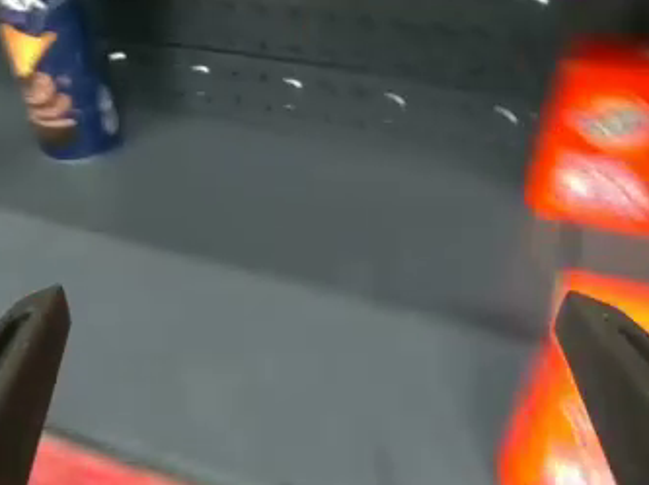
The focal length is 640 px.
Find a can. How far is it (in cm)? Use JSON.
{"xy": [43, 28], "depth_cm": 40.6}
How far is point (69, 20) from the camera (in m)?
0.412
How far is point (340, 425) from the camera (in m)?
0.323
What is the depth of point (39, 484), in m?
0.340
